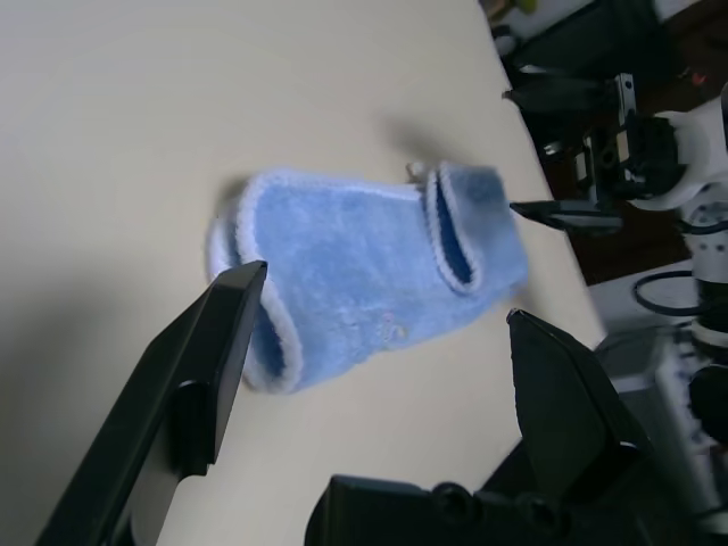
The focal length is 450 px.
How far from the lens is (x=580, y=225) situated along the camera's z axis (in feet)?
1.020

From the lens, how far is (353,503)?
0.199ft

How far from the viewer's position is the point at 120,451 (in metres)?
0.065

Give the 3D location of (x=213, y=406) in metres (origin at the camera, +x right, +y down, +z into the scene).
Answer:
(-0.027, 0.024, 0.082)

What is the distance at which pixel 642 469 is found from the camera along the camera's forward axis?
7.9 centimetres

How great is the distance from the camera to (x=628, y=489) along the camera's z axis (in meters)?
0.081

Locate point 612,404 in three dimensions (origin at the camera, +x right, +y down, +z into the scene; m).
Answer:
(0.049, 0.026, 0.088)

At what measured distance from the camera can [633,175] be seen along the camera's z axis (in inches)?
11.72

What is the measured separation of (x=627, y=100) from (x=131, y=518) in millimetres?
351

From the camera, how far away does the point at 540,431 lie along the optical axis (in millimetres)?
105

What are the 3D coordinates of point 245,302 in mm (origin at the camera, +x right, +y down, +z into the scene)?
(-27, 6, 102)

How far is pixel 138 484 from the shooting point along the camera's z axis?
64mm

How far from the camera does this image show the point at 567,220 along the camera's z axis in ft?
1.004

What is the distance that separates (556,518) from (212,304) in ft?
0.247
